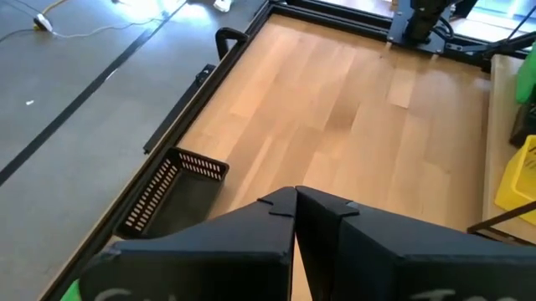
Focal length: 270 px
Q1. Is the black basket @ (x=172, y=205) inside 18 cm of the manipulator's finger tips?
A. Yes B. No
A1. B

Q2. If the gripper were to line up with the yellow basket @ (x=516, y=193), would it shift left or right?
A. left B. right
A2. B

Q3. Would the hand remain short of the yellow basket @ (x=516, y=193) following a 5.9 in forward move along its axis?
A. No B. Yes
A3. B

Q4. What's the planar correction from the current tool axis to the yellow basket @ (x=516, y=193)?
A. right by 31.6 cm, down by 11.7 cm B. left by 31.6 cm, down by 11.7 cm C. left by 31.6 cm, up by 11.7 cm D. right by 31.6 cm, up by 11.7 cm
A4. A

